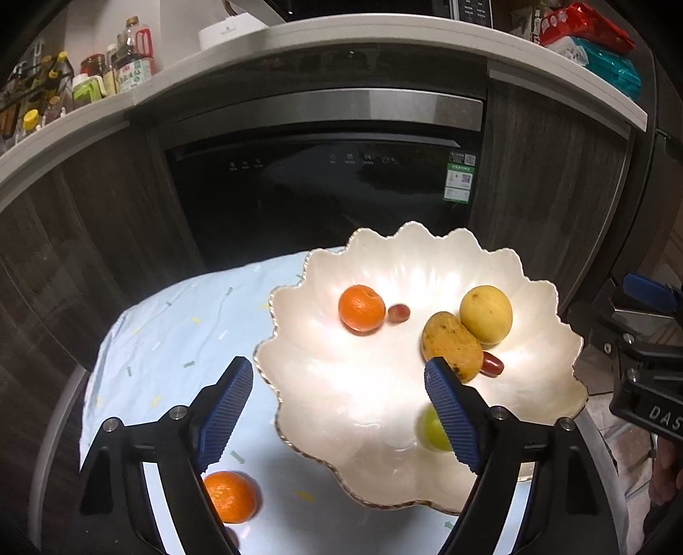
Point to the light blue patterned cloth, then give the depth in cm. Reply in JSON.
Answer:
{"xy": [170, 324], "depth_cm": 28.5}

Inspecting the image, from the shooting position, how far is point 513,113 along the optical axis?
25.0 cm

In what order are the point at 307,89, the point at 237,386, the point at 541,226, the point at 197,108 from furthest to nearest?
the point at 541,226 → the point at 197,108 → the point at 307,89 → the point at 237,386

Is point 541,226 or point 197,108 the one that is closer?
point 197,108

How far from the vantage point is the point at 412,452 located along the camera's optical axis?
170mm

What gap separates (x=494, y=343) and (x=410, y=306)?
3.97 inches

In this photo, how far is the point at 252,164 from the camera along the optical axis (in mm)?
406

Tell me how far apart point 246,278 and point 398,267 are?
0.196 m

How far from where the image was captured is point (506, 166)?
1.027 ft

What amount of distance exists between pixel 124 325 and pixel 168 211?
332 mm

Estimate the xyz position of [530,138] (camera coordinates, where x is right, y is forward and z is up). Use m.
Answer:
(0.292, 0.266, 0.232)

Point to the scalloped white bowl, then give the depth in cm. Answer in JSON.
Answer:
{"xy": [550, 294], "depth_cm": 19.9}

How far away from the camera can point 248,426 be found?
7.90 inches

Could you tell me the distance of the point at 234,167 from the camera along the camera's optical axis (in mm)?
413

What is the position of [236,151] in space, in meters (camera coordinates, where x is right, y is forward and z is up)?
(-0.179, 0.391, 0.245)

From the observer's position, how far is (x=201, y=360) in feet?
0.821

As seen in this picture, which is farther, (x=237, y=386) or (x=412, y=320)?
(x=412, y=320)

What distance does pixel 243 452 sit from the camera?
18.3cm

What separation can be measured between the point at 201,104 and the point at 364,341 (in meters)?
0.467
